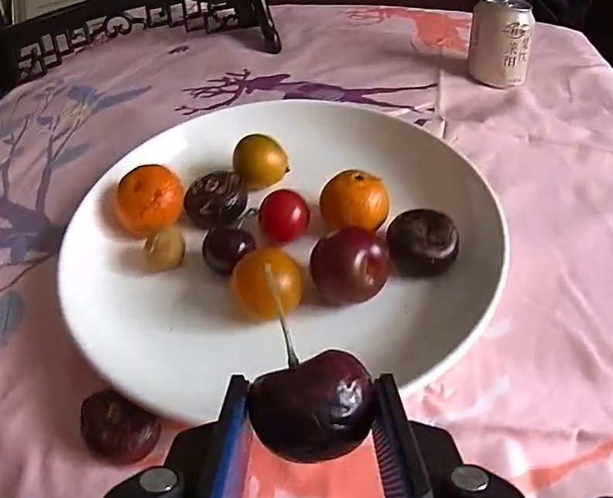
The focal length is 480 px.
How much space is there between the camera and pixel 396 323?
241mm

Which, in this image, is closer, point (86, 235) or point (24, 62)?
point (86, 235)

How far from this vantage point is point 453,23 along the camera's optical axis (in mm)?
582

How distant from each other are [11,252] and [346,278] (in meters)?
0.248

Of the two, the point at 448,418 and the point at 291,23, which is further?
the point at 291,23

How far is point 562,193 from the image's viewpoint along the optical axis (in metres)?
0.311

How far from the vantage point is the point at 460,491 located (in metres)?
0.069

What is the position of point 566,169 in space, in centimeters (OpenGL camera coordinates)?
(20.2, 6.4, -32.9)

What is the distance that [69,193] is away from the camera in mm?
346

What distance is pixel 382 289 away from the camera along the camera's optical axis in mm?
256

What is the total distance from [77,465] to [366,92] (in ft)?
1.240

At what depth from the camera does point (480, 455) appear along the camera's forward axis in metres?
0.190

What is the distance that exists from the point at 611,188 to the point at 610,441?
0.210 metres

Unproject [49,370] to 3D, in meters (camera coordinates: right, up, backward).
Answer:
(-0.145, -0.067, -0.235)

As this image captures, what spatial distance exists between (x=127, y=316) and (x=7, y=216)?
182 mm

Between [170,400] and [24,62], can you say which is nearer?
[170,400]

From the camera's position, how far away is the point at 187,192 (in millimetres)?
294

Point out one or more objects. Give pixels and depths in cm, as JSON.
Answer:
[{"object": "dark cherry", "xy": [312, 405], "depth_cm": 10.5}, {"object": "plate", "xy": [167, 337], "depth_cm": 24.1}, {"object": "dark round fruit", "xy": [118, 427], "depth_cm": 19.4}, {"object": "pink tablecloth", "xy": [593, 244], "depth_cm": 27.3}]
